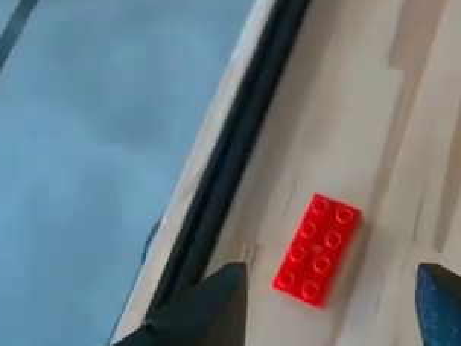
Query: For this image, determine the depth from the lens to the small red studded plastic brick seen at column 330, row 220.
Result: Approximately 29.6cm.
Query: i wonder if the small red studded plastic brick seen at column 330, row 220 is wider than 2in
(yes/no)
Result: No.
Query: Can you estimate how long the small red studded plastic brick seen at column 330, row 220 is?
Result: Approximately 6.1cm.
